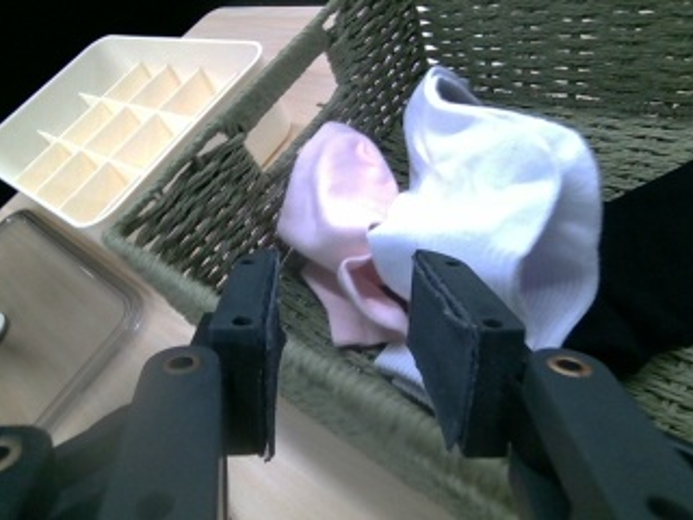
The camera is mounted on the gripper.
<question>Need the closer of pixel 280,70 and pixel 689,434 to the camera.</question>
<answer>pixel 689,434</answer>
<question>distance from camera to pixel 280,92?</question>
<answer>25.7 cm</answer>
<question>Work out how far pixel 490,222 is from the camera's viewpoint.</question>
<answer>18.4 cm</answer>
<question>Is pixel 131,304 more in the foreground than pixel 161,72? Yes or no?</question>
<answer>yes</answer>
